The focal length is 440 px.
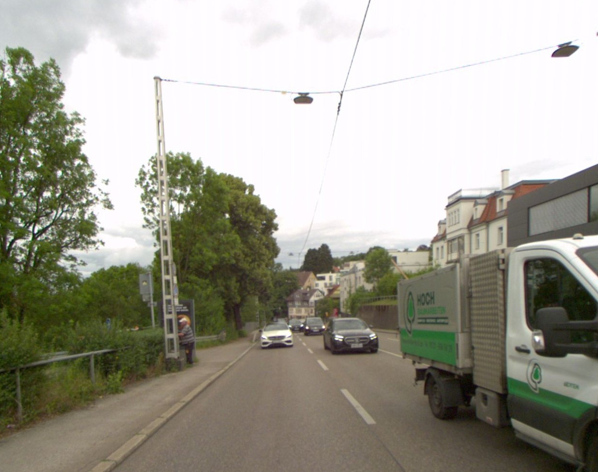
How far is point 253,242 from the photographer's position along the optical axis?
37994mm

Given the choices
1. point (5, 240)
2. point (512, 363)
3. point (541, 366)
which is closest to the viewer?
point (541, 366)

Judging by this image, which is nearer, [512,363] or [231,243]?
[512,363]

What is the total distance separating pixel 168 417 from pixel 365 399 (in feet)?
12.2

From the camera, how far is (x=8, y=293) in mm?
20683

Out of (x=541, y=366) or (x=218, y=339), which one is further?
(x=218, y=339)

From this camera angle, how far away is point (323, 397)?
856 cm

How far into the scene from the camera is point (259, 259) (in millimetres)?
38521

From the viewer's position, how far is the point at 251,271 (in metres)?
37.3

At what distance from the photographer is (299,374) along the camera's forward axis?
12.2 meters

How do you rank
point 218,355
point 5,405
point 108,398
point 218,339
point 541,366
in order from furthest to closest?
point 218,339
point 218,355
point 108,398
point 5,405
point 541,366

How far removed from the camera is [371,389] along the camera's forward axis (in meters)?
9.22

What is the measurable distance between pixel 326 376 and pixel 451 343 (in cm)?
654

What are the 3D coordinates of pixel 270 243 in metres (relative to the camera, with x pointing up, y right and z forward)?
(-0.78, -2.82, 42.54)

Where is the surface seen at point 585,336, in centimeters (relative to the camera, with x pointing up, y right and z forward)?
(-85, 240, 366)

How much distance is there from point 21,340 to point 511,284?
6683mm

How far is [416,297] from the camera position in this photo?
661 cm

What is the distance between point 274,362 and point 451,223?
42664 mm

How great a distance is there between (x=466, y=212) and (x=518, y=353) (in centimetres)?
4915

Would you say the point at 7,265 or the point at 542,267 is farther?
the point at 7,265

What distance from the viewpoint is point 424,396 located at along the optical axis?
21.8ft

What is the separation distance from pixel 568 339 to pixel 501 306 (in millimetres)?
791

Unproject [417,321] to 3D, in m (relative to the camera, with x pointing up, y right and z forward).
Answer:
(-1.28, 1.78, 6.51)
